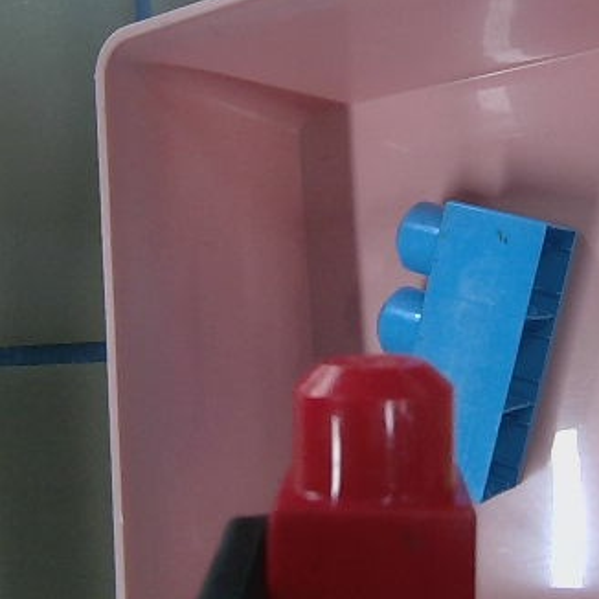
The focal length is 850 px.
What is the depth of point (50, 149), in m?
0.439
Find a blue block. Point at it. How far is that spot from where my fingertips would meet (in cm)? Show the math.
Where the fingertips would meet: at (447, 556), depth ≈ 16.0 cm
Blue block: at (484, 315), depth ≈ 28.2 cm
Forward = object depth - fingertip depth = 28.2 - 16.0 = 12.2 cm
Right of the fingertips ≈ 2.1 cm
Down from the fingertips ≈ -3.6 cm
Straight-line distance = sqrt(forward^2 + right^2 + down^2) = sqrt(12.2^2 + 2.1^2 + (-3.6)^2) = 12.9 cm
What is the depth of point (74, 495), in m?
0.423
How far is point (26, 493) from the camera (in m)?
0.442
